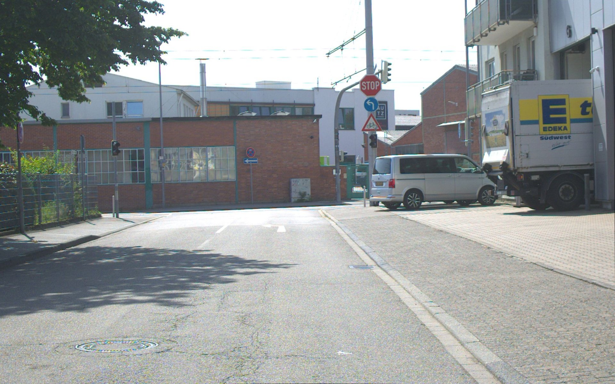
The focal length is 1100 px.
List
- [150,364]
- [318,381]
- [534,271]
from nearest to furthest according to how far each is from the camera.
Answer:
[318,381], [150,364], [534,271]

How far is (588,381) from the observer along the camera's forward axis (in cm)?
753

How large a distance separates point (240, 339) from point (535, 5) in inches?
1072

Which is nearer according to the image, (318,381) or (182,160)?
(318,381)

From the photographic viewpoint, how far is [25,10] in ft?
64.5

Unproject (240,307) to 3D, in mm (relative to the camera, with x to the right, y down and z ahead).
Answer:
(-735, 1340, 12403)

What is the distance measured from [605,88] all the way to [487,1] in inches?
638

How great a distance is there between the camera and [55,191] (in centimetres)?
3304

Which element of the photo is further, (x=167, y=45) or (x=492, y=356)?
(x=167, y=45)

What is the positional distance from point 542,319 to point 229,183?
5337 cm

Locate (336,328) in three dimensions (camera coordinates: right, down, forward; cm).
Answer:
(30, 135, 1064)

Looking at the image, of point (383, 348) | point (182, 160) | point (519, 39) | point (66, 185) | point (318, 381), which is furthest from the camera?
point (182, 160)

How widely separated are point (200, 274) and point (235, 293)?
8.73ft

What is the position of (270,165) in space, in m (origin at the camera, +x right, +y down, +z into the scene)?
(-2.01, -1.29, 63.91)

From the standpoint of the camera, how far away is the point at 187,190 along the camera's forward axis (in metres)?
62.9

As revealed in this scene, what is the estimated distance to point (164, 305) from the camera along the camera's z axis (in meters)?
12.6

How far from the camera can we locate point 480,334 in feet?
32.9

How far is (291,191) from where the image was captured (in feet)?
211

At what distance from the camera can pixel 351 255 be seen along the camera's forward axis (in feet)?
67.2

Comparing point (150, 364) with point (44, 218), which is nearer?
point (150, 364)

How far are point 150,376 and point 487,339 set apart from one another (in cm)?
317

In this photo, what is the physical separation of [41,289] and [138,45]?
8895 mm

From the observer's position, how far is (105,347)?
32.0 ft
